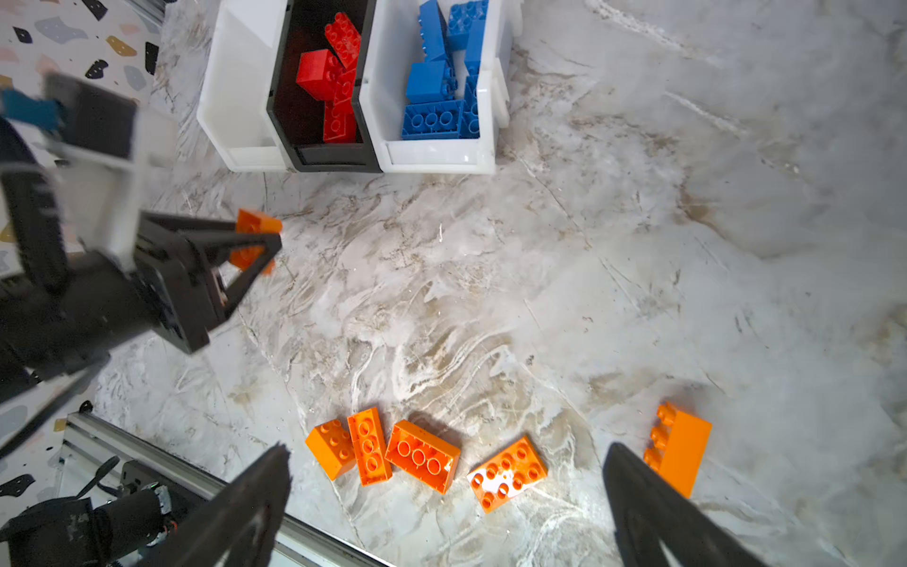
Q1. When listing objects in order starting from the image's left edge, does the red lego seen at column 319, row 65 come after or before the gripper?
A1. before

Q2. Which half of the photo should I crop off to remove the part of the black bin seen at column 294, row 111, left or right?
A2. left

